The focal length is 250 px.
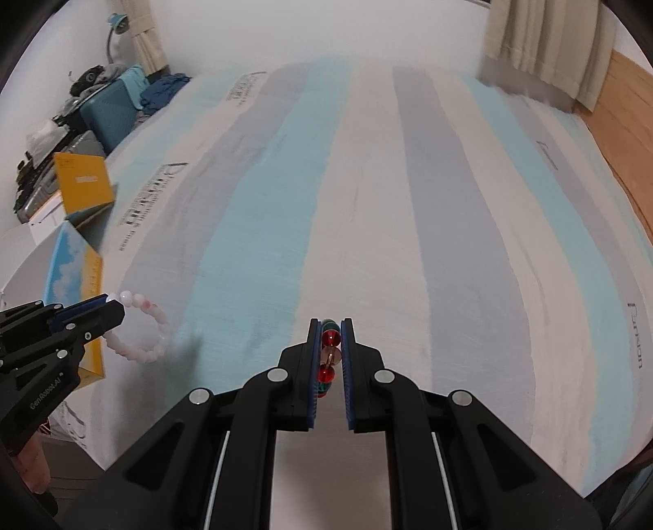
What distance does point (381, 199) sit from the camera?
37.7cm

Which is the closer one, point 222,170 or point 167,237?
point 167,237

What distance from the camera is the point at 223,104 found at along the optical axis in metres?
0.66

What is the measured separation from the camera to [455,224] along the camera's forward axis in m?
0.35

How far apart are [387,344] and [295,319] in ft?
0.34

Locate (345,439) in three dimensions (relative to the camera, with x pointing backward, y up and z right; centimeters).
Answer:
(-20.1, -16.8, 1.2)

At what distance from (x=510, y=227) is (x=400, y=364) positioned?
0.30 metres

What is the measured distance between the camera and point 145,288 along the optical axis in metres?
0.29

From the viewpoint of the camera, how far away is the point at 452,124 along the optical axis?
0.54 metres

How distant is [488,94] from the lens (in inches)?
25.65

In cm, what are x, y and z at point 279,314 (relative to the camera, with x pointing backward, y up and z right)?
(-27.3, -5.4, -6.0)

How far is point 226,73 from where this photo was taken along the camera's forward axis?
76.7 cm

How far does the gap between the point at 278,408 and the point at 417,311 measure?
9.30 inches

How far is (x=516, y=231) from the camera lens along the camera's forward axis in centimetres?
33.9

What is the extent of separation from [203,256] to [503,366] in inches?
16.31

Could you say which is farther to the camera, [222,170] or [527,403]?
[222,170]

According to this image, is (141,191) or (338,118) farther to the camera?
(338,118)
